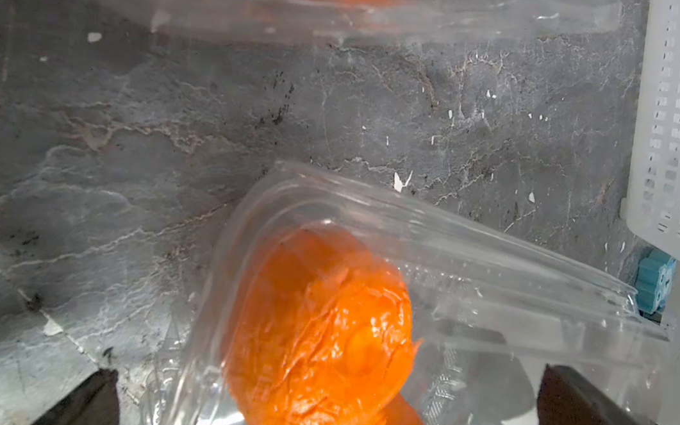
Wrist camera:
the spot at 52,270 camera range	0.108 m
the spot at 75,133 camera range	0.103 m
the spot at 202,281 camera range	0.136 m
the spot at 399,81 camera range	0.170 m
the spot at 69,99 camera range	0.100 m
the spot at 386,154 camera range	0.175 m
